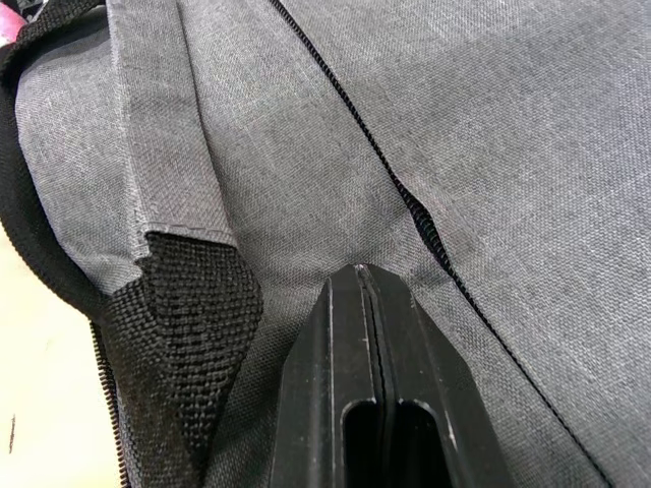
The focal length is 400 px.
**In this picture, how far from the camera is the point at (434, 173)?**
9.6 centimetres.

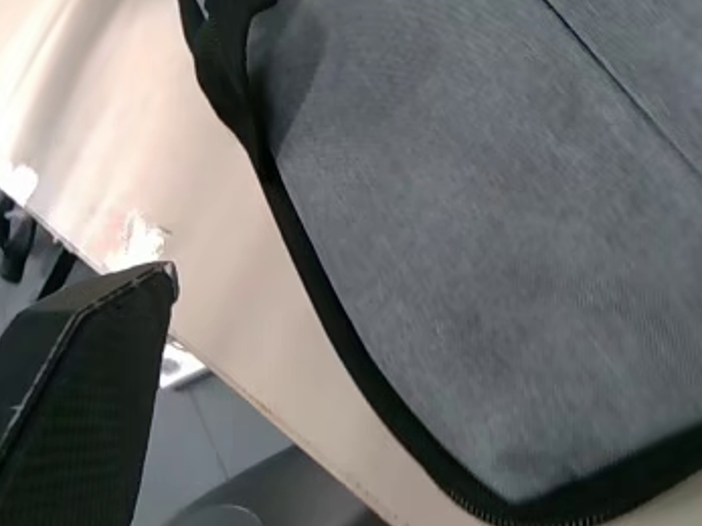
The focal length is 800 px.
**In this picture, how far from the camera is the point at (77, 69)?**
43.4 centimetres.

